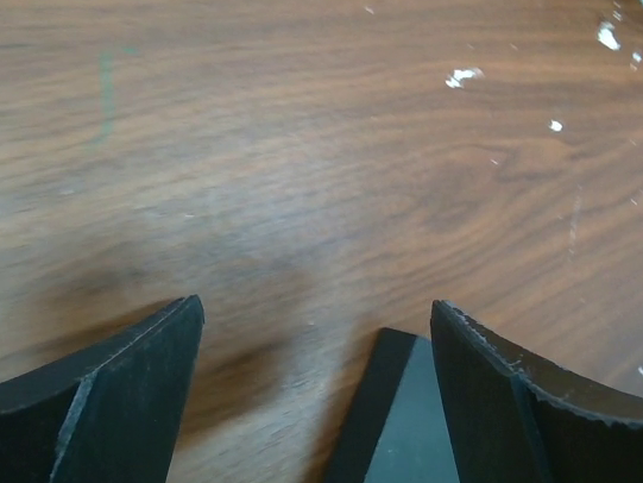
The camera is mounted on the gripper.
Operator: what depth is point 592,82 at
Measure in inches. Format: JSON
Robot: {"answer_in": 10.4}
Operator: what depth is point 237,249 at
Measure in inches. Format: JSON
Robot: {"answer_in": 6.8}
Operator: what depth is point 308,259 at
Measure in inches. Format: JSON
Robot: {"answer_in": 7.3}
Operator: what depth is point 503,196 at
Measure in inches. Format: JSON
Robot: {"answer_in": 9.1}
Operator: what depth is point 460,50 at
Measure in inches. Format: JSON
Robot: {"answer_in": 8.7}
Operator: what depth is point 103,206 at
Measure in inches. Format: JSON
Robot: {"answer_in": 6.1}
